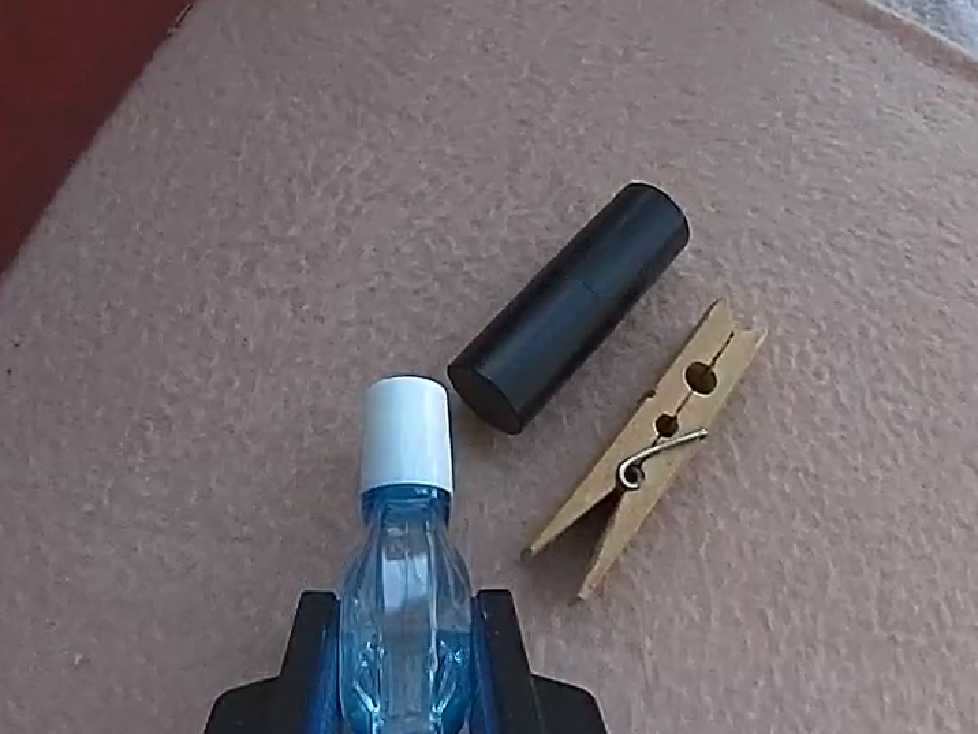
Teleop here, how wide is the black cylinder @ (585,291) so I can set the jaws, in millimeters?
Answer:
About 16 mm.
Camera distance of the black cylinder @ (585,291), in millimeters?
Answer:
About 141 mm.
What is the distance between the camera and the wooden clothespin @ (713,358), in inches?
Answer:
About 5.5 in.
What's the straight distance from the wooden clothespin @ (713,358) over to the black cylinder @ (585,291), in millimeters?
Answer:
About 26 mm.
